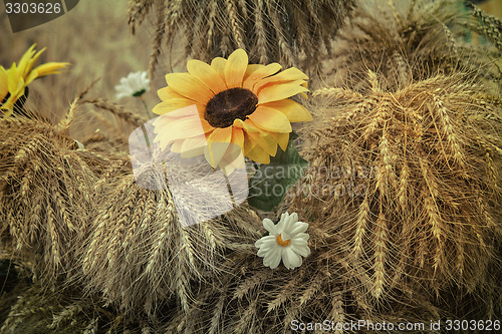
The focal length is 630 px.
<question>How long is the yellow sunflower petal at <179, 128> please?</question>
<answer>2.6 in.</answer>
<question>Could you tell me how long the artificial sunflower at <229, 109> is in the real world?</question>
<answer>7.0 in.</answer>
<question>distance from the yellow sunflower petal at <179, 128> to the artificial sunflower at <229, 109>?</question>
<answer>2.4 in.</answer>
